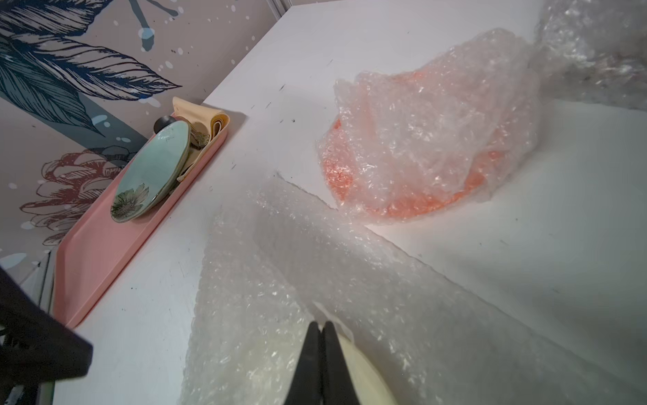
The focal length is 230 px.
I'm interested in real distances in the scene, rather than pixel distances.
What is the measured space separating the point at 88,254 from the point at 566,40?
669 millimetres

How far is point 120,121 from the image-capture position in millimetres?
508

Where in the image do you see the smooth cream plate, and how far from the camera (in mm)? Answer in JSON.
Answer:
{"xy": [366, 374], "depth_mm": 148}

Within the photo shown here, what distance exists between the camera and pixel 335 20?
16.78 inches

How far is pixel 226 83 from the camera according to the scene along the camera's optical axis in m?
0.525

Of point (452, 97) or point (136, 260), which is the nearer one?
point (452, 97)

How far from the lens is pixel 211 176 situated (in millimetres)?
359

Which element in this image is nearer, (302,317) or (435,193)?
(435,193)

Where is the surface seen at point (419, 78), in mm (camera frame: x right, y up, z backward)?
(78, 94, -189)

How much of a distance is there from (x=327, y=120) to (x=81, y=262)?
503 millimetres

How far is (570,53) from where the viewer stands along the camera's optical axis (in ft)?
0.492

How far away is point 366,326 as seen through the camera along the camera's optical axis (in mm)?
167

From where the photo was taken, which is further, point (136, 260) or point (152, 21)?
point (152, 21)

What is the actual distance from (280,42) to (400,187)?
47.8 cm

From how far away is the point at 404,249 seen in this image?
0.181m

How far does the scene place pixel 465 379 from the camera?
132 millimetres

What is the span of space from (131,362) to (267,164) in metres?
0.258

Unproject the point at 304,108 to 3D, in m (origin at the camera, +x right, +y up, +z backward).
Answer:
(-0.028, 0.126, -0.334)
